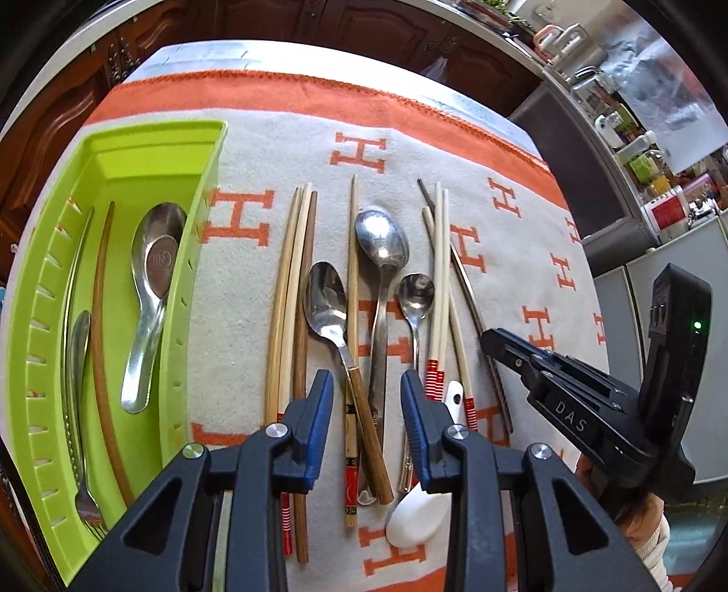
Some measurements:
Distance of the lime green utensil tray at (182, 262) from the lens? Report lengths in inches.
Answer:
~4.0 in
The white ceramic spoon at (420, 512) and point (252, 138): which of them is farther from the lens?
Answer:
point (252, 138)
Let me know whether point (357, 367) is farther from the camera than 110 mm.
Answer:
yes
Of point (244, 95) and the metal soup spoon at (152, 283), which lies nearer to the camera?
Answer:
the metal soup spoon at (152, 283)
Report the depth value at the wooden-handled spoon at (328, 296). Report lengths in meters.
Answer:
~0.157 m
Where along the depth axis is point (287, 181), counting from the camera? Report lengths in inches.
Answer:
~7.0 in
